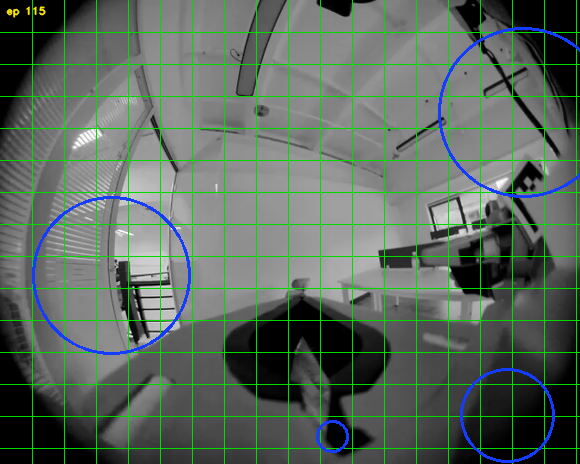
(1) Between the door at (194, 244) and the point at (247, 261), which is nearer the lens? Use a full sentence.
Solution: When the point at (247, 261) and the door at (194, 244) are compared by distance to the camera, the closer is the door at (194, 244).
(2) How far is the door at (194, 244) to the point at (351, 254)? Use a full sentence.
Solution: The door at (194, 244) and the point at (351, 254) are 2.30 metres apart.
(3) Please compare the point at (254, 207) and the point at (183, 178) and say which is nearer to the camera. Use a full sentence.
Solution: For the point at (254, 207) versus the point at (183, 178), closer to the camera is the point at (183, 178).
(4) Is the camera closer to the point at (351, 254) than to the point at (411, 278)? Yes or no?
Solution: No
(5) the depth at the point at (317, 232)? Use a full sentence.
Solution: The camera's distance to the point at (317, 232) comes out to 2.08 metres.
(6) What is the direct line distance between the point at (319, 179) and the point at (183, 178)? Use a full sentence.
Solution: Taking depth into account, the point at (319, 179) and the point at (183, 178) are 2.03 metres apart.
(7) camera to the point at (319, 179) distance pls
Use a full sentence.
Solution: The distance between the lens and the point at (319, 179) is 2.32 metres.
